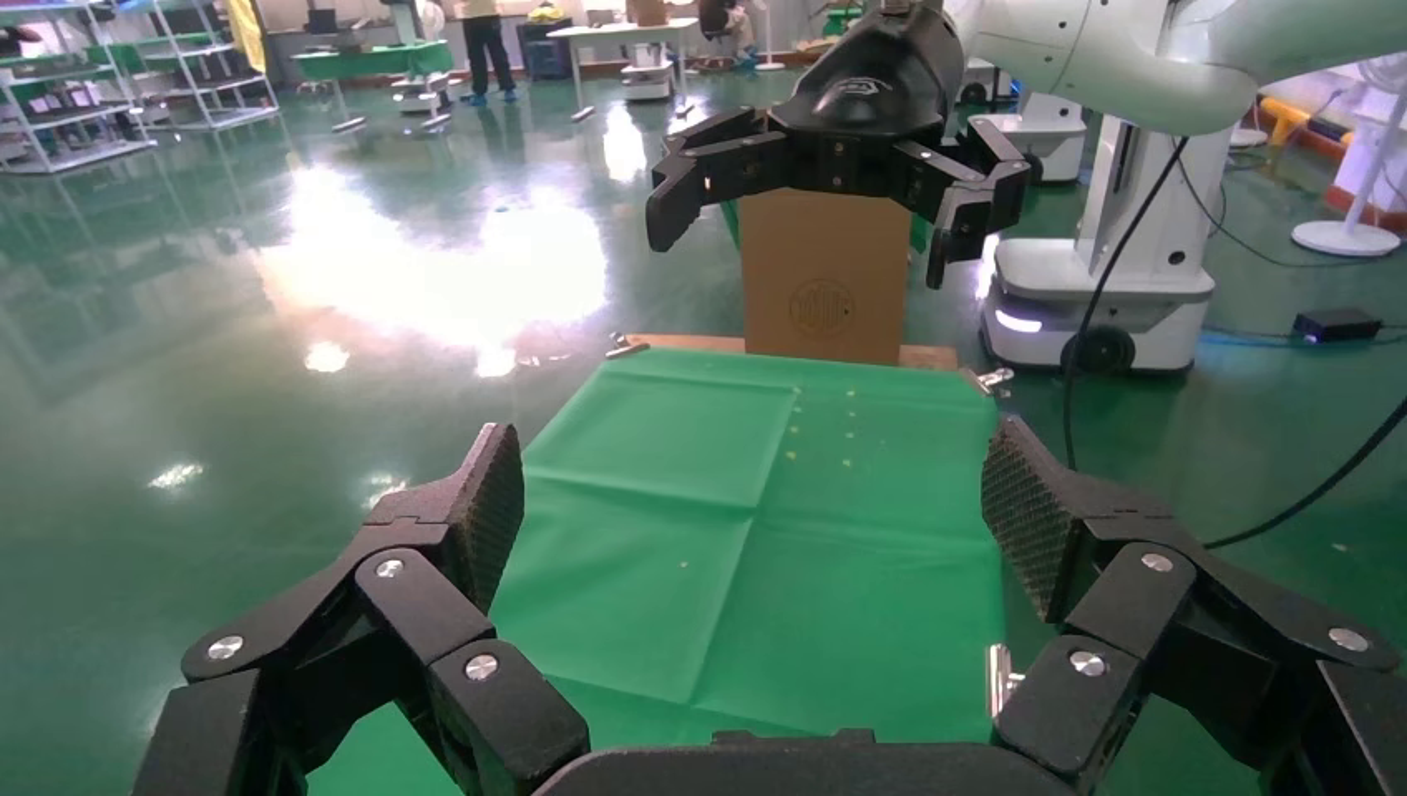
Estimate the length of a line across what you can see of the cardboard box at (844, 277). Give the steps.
Real size ≈ 38.1 cm
Edge pixels: (741, 269), (907, 283)
Size in pixels = sqrt((907 - 741)^2 + (283 - 269)^2) = 167 px
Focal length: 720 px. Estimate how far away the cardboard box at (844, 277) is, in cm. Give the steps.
Depth = focal length * real size / size in pixels = 720 * 38.1 / 167 = 164.3 cm
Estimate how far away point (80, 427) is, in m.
2.222
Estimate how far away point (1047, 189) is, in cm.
346.8
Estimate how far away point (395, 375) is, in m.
2.460
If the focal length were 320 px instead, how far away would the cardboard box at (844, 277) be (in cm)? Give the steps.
Depth = focal length * real size / size in pixels = 320 * 38.1 / 167 = 73.0 cm
